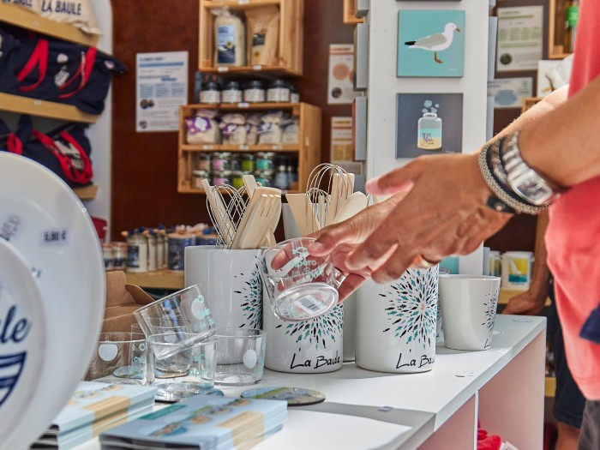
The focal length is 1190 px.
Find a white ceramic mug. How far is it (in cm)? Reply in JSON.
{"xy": [399, 322], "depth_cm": 157.3}
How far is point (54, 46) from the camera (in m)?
3.94
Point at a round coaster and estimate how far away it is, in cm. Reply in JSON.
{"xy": [286, 395], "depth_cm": 139.4}
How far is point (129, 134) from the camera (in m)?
4.43
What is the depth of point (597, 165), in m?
1.20
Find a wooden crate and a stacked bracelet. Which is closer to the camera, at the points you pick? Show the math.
Wooden crate: at (299, 149), depth ~ 382.2 cm
Stacked bracelet: at (501, 183), depth ~ 122.3 cm
Depths: 122.3 < 382.2
Answer: stacked bracelet
